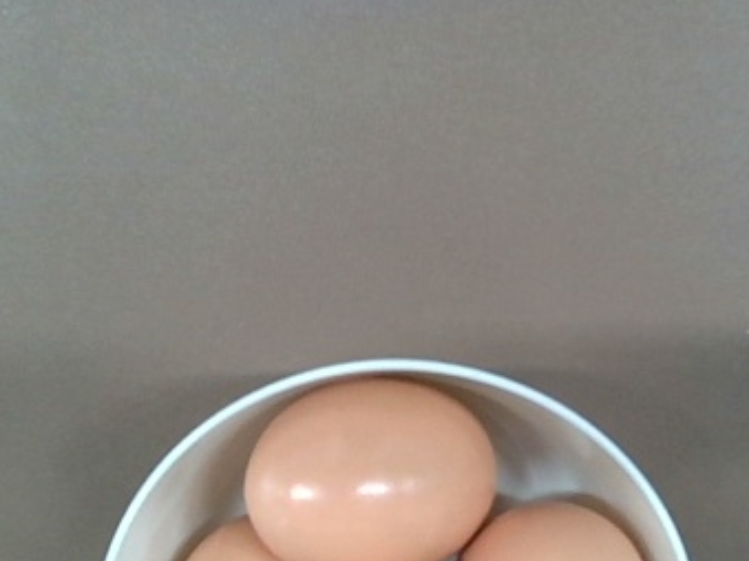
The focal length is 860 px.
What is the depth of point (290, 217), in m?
0.197
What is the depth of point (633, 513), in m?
0.176
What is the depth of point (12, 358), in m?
0.202
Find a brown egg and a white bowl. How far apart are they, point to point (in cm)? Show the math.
Brown egg: pixel (372, 475), depth ≈ 16.1 cm
White bowl: pixel (555, 453), depth ≈ 18.8 cm
Offset across the image ≈ 3.9 cm
Depth offset = 18.8 − 16.1 = 2.7 cm
Distance = √(offset across the image² + depth offset²) = √(3.9² + 2.7²) = 4.7 cm
